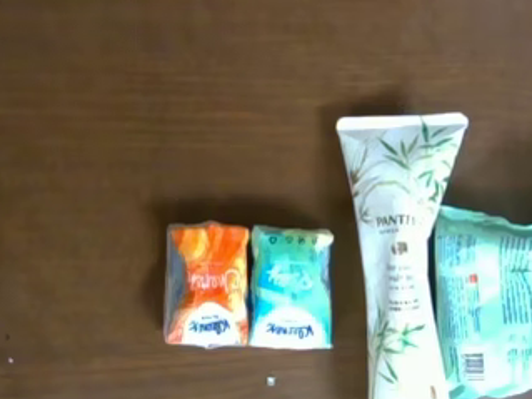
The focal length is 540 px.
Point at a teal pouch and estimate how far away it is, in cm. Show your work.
Pixel: (499, 311)
Edge pixels: (499, 398), (509, 222)
Apparent span = √((509 - 499)² + (398 - 222)²) = 176 px
Physical span ≈ 11.3 cm
Depth = focal length · physical span / apparent span = 540 · 11.3 / 176 = 34.7 cm
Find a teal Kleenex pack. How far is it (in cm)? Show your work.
Pixel: (292, 284)
Edge pixels: (290, 348), (292, 229)
Apparent span = √((292 - 290)² + (348 - 229)²) = 119 px
Physical span ≈ 7.3 cm
Depth = focal length · physical span / apparent span = 540 · 7.3 / 119 = 33.1 cm
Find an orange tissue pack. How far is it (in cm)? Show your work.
Pixel: (205, 284)
Edge pixels: (205, 346), (207, 223)
Apparent span = √((207 - 205)² + (346 - 223)²) = 123 px
Physical span ≈ 7.6 cm
Depth = focal length · physical span / apparent span = 540 · 7.6 / 123 = 33.4 cm
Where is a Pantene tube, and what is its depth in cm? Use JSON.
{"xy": [404, 261], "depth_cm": 31.2}
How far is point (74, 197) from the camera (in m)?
0.353
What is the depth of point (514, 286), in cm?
32.6
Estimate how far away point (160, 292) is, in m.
0.358
